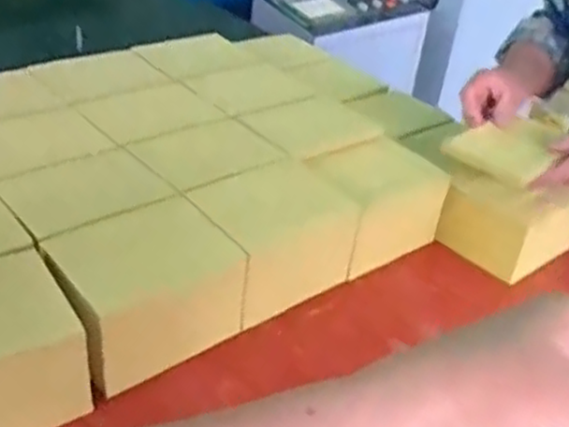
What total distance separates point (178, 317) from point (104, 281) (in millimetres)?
79

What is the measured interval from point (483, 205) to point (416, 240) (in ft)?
0.308

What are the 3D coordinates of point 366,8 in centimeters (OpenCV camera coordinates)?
(24.3, -60.6, 214.2)

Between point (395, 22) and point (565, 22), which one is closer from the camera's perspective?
point (565, 22)

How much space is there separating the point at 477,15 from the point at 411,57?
0.239 meters

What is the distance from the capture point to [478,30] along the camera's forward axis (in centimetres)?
227.1

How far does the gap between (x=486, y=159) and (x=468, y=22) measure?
1.552m

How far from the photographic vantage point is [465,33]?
7.433 ft

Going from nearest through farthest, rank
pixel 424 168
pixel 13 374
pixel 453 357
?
1. pixel 453 357
2. pixel 13 374
3. pixel 424 168

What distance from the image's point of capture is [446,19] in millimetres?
2264

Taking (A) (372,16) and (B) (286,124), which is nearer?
(B) (286,124)

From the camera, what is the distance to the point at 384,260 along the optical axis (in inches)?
34.75

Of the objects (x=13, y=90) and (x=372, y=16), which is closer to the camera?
(x=13, y=90)

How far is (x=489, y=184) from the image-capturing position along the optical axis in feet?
2.928

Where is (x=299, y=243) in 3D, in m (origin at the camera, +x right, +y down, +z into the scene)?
(0.016, 0.033, 0.785)

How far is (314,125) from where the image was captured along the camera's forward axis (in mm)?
940

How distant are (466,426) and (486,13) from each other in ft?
7.243

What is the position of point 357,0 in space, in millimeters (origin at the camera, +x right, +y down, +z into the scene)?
(217, -637, 2164)

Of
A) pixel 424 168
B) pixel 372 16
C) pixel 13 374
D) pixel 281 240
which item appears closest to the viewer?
pixel 13 374

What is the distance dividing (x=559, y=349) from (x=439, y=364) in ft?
0.133

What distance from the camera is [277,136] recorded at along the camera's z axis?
2.972 feet

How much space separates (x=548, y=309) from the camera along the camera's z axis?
26.0 cm

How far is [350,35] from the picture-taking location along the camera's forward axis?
2.081m
